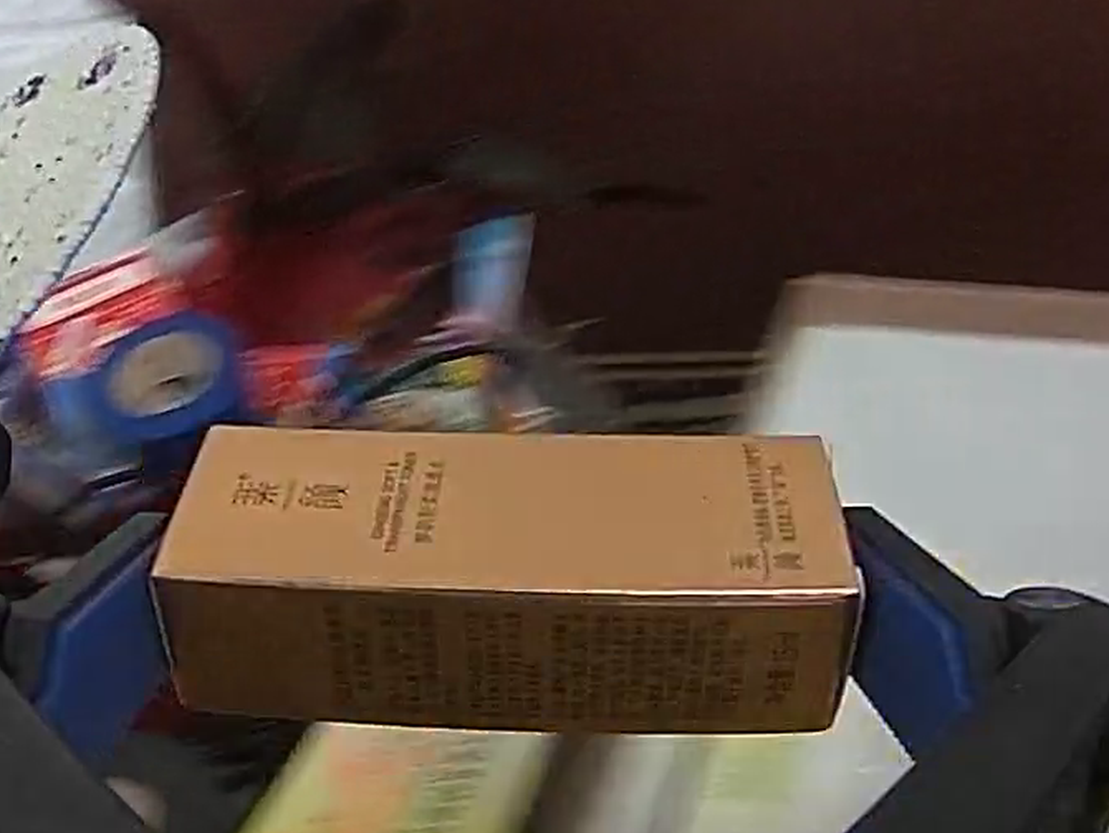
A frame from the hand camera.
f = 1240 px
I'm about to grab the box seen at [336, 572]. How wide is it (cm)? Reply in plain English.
From the image, the width of the box seen at [336, 572] is estimated at 3.2 cm.
